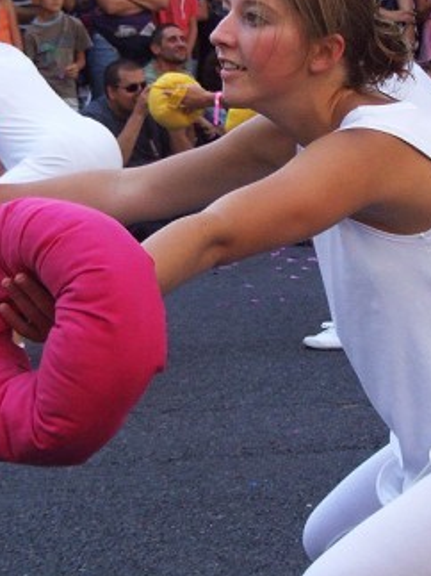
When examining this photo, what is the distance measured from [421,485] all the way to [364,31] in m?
0.80

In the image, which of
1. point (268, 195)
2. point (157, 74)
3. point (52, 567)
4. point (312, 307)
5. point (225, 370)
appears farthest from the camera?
point (157, 74)

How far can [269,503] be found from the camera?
5188mm

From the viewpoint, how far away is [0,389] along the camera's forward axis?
2.35 metres

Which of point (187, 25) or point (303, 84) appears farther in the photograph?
point (187, 25)

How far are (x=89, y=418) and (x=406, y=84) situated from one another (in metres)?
0.97

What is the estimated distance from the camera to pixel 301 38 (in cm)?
268

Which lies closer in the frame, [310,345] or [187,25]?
[310,345]

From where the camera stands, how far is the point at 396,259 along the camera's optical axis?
2641 mm

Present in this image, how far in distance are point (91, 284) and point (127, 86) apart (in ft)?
23.4

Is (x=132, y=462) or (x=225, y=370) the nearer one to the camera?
(x=132, y=462)

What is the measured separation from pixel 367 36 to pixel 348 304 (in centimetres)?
47

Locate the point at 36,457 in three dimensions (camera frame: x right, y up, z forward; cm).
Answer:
(-27, -25, 232)

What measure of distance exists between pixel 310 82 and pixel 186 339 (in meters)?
5.08

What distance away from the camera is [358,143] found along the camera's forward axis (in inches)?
99.1

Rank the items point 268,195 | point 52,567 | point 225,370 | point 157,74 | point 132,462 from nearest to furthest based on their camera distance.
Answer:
point 268,195 → point 52,567 → point 132,462 → point 225,370 → point 157,74

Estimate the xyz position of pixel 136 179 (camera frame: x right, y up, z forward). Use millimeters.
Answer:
(-155, 212, 3041)

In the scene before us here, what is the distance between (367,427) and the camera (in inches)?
239

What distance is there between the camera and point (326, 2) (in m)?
2.68

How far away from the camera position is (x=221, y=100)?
9.48ft

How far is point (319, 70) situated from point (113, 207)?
551mm

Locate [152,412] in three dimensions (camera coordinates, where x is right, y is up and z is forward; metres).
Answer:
(-0.26, -0.52, 6.45)

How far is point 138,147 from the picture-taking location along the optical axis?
10.1 metres
